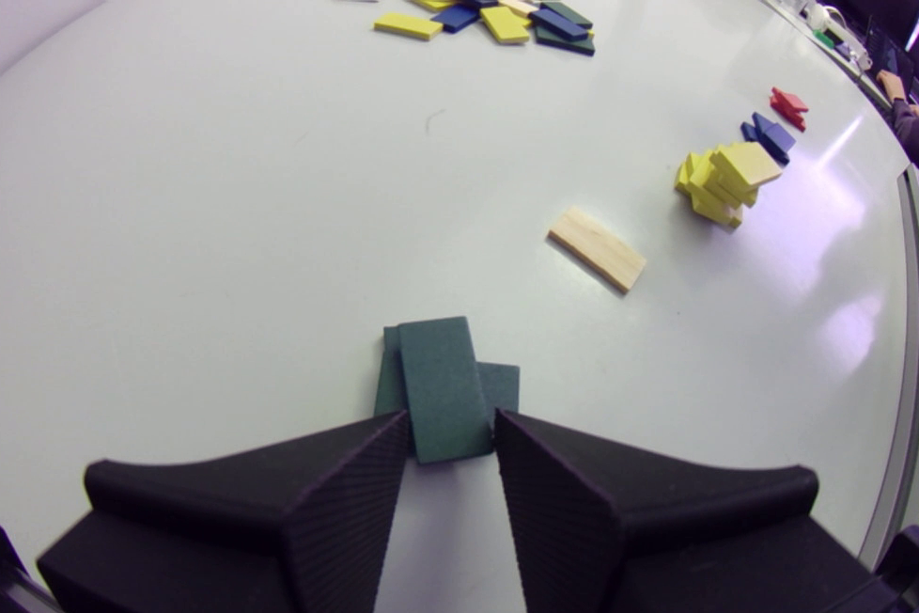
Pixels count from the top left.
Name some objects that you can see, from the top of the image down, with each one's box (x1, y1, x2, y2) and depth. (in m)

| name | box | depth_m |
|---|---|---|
| yellow block | [480, 5, 530, 44] | 0.244 |
| blue block | [431, 5, 480, 34] | 0.246 |
| blue block | [529, 8, 587, 41] | 0.249 |
| yellow block | [374, 12, 444, 40] | 0.236 |
| yellow block | [712, 142, 782, 195] | 0.150 |
| yellow block | [692, 193, 743, 228] | 0.175 |
| light wooden block | [548, 207, 646, 293] | 0.165 |

